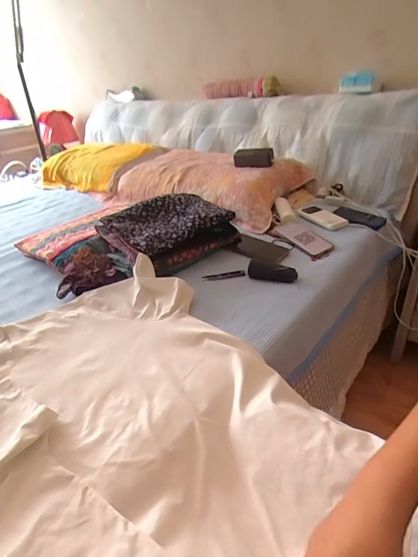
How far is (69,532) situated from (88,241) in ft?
2.123

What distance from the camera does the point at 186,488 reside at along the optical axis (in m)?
0.417

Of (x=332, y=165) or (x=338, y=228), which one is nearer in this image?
(x=338, y=228)

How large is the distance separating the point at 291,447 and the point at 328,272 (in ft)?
1.579

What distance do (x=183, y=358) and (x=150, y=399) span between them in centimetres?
9.2

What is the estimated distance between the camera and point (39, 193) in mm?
1535

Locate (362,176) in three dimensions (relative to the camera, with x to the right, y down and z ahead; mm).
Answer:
(512, -341, 1131)

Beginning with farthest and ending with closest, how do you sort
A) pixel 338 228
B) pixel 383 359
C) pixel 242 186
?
1. pixel 383 359
2. pixel 242 186
3. pixel 338 228

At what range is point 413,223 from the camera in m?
1.168

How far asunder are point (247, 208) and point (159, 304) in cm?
45.2

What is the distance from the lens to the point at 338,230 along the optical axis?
0.946 meters

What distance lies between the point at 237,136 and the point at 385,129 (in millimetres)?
532

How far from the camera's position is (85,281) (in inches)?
29.51

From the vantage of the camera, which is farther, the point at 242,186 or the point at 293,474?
the point at 242,186

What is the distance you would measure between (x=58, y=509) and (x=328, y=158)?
1.158 metres

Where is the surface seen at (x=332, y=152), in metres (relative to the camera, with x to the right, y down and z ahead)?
(0.409, -0.416, 1.126)

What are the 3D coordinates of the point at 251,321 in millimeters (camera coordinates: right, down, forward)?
(84, 86, 678)

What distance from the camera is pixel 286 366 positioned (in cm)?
68.7

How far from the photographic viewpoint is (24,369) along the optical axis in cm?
57.2

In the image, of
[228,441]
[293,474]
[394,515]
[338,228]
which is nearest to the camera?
[394,515]

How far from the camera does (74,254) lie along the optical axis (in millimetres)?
841

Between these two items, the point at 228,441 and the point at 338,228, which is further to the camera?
the point at 338,228

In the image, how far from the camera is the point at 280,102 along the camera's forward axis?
131.8 cm
